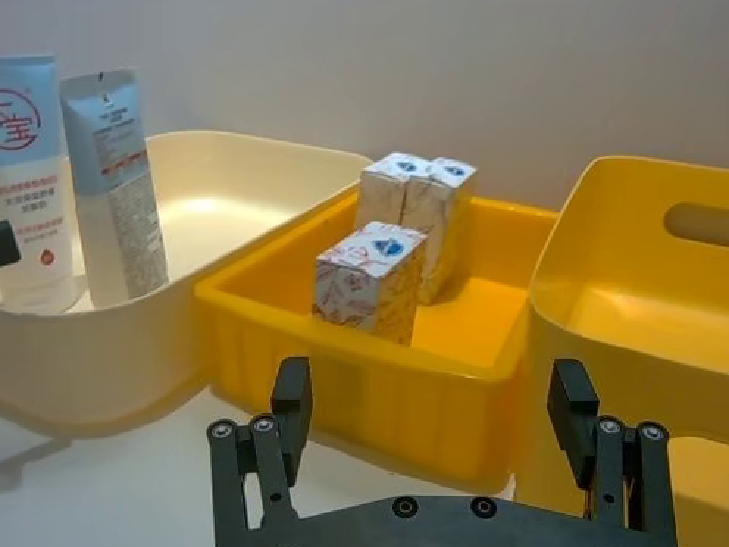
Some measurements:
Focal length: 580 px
Input: Can you tell if the large yellow bin at (719, 322) is more than 40 inches away from the camera?
Output: No
Input: I want to know how far the spot at (522, 443) is from the camera.
Output: 10.2 inches
Input: Work out how far the spot at (269, 75) is from the large yellow bin at (719, 322).
Output: 18.0 inches
Input: Give me the direct distance from the spot at (522, 443) to the spot at (58, 284).
Output: 13.4 inches
Input: the depth at the spot at (579, 410)?
Output: 6.0 inches
Input: depth of the spot at (269, 75)
Output: 22.4 inches
